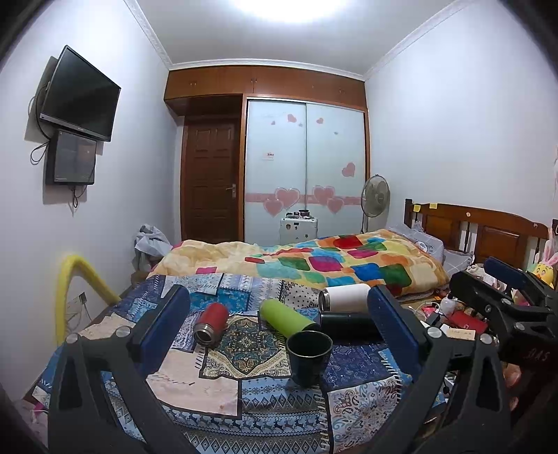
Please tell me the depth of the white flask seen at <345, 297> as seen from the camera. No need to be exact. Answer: Somewhere near 51cm.
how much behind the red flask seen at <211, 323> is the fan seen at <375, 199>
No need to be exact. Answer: Something like 156cm.
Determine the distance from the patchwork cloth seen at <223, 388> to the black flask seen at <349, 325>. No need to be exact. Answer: It's about 29cm.
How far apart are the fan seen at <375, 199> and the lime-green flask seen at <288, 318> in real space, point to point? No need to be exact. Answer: roughly 185cm
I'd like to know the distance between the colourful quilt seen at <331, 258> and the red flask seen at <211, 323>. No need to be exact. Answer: 81cm
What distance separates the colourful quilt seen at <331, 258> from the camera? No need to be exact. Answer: Looks like 110cm.
